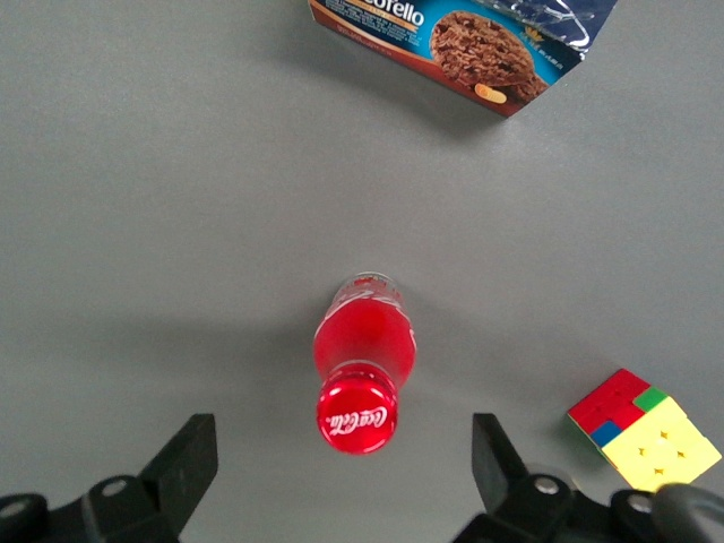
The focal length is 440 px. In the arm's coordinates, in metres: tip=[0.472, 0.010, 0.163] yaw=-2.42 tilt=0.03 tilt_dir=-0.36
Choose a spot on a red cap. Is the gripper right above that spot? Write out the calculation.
Red cap: at (358, 396)
Going straight down, the gripper lands at: (340, 421)
Offset right in the picture: about 0.007 m
Offset up in the picture: about 0.014 m
Picture right, in the arm's axes = (cos(yaw), sin(yaw)) = (cos(-2.42), sin(-2.42)) = (-0.751, -0.661)
Picture up, in the arm's axes = (-sin(yaw), cos(yaw)) = (0.661, -0.751)
Move = offset right * picture right + offset up * picture up = 0.007 * (-0.751, -0.661) + 0.014 * (0.661, -0.751) = (0.004, -0.015) m
Target = tip + move = (0.472, 0.010) + (0.004, -0.015) = (0.476, -0.005) m
Distance to move = sqrt(0.004^2 + (-0.015)^2) = 0.016 m
Lined up (within 0.02 m)? 0.016 < 0.02, so yes
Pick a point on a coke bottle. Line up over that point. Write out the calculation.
Coke bottle: at (365, 347)
Going straight down, the gripper lands at: (340, 421)
Offset right in the picture: about 0.009 m
Offset up in the picture: about 0.021 m
Picture right, in the arm's axes = (cos(yaw), sin(yaw)) = (cos(-2.42), sin(-2.42)) = (-0.751, -0.661)
Picture up, in the arm's axes = (-sin(yaw), cos(yaw)) = (0.661, -0.751)
Move = offset right * picture right + offset up * picture up = 0.009 * (-0.751, -0.661) + 0.021 * (0.661, -0.751) = (0.007, -0.022) m
Target = tip + move = (0.472, 0.010) + (0.007, -0.022) = (0.479, -0.012) m
Distance to move = sqrt(0.007^2 + (-0.022)^2) = 0.023 m
Lined up to begin with (within 0.02 m)? 0.023 >= 0.02, so no
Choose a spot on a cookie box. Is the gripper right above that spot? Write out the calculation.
Cookie box: at (499, 51)
Going straight down, the gripper lands at: (340, 421)
Offset right in the picture: about 0.083 m
Offset up in the picture: about 0.160 m
Picture right, in the arm's axes = (cos(yaw), sin(yaw)) = (cos(-2.42), sin(-2.42)) = (-0.751, -0.661)
Picture up, in the arm's axes = (-sin(yaw), cos(yaw)) = (0.661, -0.751)
Move = offset right * picture right + offset up * picture up = 0.083 * (-0.751, -0.661) + 0.160 * (0.661, -0.751) = (0.043, -0.175) m
Target = tip + move = (0.472, 0.010) + (0.043, -0.175) = (0.515, -0.165) m
Distance to move = sqrt(0.043^2 + (-0.175)^2) = 0.180 m
Lined up (within 0.02 m)? 0.180 >= 0.02, so no
